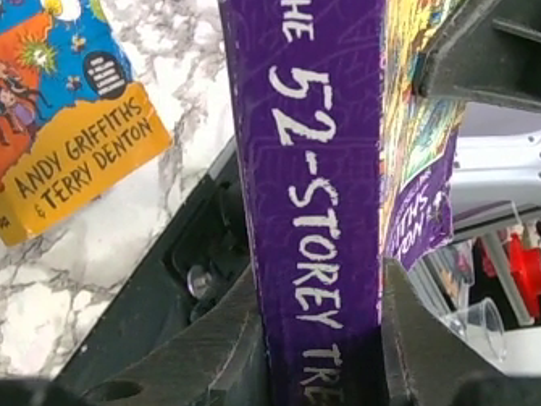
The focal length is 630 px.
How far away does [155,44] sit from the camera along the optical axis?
1.834 feet

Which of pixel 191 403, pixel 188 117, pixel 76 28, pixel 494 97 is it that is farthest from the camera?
pixel 188 117

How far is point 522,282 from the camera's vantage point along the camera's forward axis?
1.447 metres

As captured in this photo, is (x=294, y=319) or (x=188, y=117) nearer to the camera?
(x=294, y=319)

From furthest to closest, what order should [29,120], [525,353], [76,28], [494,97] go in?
[525,353]
[76,28]
[29,120]
[494,97]

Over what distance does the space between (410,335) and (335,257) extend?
16mm

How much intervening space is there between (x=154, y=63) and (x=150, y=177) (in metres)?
0.107

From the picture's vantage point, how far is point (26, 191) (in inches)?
13.82

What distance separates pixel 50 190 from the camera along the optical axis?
0.363 m

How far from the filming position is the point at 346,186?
88 millimetres

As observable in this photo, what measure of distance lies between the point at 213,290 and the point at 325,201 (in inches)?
17.37

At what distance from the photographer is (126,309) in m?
0.449

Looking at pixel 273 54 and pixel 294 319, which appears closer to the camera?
pixel 273 54

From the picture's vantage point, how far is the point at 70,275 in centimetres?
41.9

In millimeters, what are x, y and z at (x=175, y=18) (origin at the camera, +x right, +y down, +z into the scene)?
(-86, -170, 597)

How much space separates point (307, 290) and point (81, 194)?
30.3 cm

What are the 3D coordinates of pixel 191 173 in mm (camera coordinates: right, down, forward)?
(-65, -25, 552)

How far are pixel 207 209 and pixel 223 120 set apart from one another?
11.5 centimetres

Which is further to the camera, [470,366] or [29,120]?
[29,120]

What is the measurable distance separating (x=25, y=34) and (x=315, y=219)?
13.12 inches

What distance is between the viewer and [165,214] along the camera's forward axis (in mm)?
511

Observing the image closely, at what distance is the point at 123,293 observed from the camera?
45.1 cm

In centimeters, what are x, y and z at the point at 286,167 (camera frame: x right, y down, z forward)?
(0.2, -0.5, 8.8)
